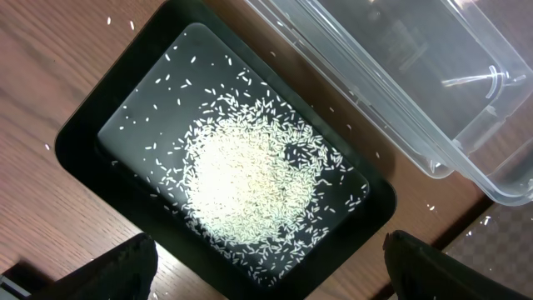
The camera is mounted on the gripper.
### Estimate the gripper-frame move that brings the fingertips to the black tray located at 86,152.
17.8 cm to the left; 4.5 cm down; 16.3 cm forward.

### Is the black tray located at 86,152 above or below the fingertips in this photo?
Above.

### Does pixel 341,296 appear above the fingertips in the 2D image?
No.

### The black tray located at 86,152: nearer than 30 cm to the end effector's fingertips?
Yes.

